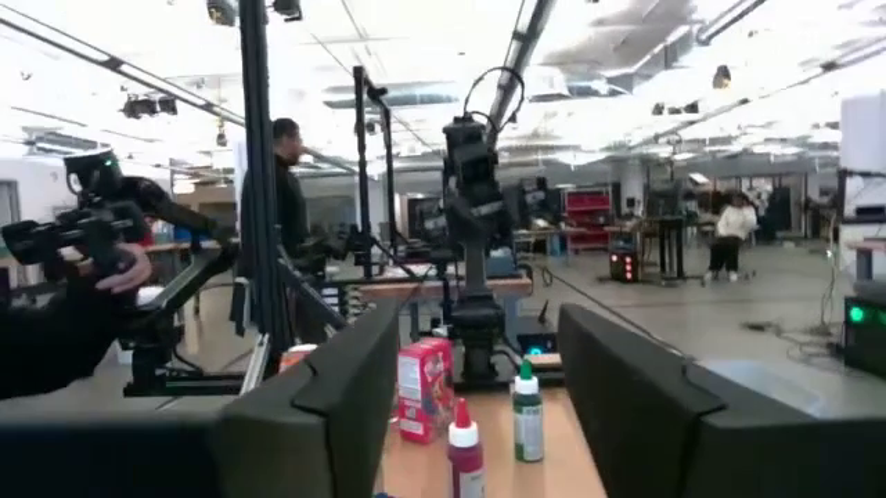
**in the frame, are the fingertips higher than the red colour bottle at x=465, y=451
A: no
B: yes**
B

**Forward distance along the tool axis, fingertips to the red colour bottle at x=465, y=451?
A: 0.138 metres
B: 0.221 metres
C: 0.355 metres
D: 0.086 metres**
B

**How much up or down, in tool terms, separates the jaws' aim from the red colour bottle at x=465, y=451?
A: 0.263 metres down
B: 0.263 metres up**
A

